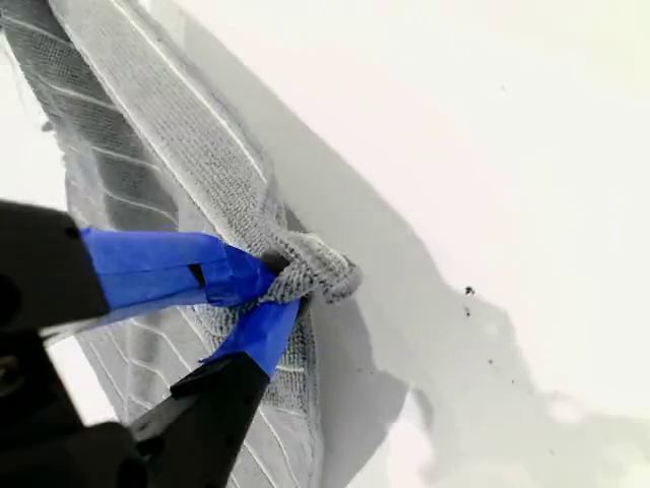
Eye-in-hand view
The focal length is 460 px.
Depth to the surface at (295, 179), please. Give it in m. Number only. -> 0.224
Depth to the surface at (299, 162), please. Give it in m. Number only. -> 0.219
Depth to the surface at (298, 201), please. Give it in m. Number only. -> 0.226
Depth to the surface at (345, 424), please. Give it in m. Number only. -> 0.225
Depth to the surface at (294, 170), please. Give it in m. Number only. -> 0.223
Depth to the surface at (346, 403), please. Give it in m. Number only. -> 0.224
